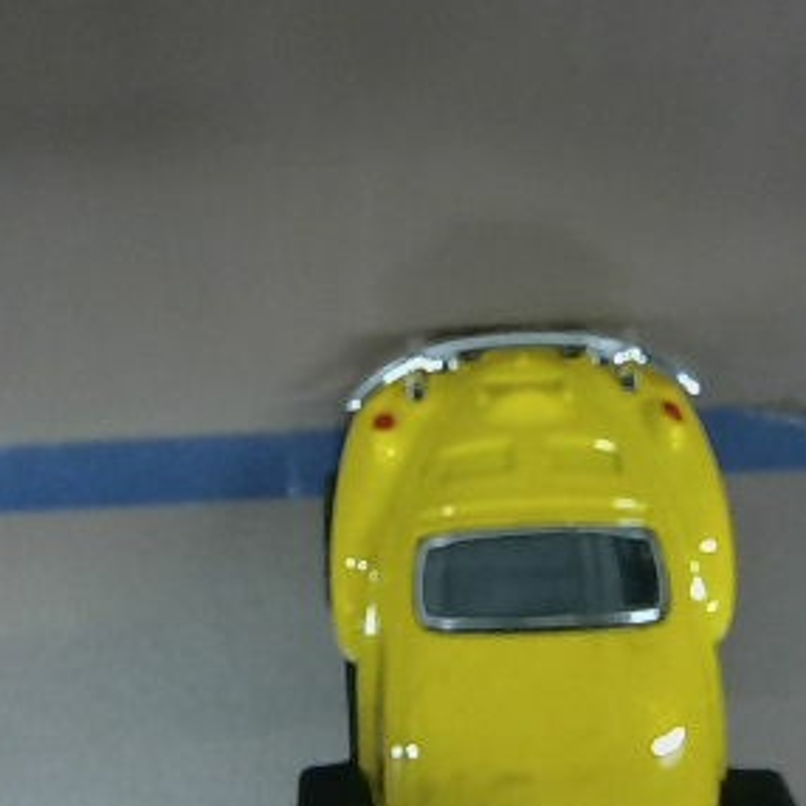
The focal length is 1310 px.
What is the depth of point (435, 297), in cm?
15.9
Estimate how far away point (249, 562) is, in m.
0.176
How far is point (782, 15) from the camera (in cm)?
14.5
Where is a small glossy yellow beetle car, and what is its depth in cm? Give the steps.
Position in the image: (531, 545)
Edge pixels: (352, 695), (718, 689)
Size in the image = sqrt((718 - 352)**2 + (695 - 689)**2) = 366 px
True size ~ 4.0 cm
Distance from the camera = focal length * true size / size in the image = 1310 * 4.0 / 366 = 14.3 cm
